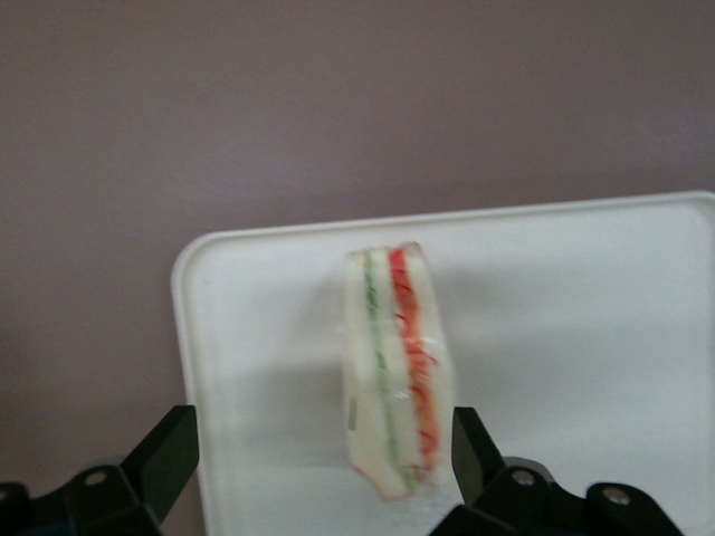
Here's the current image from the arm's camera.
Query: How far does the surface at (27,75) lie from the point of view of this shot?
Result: around 26.9 cm
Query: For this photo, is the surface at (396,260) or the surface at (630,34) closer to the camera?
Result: the surface at (396,260)
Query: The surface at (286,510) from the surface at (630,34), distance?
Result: around 39.6 cm
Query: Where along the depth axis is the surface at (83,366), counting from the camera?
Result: around 28.9 cm
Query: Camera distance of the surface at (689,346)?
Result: around 30.5 cm
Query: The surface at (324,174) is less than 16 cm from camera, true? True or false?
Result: false
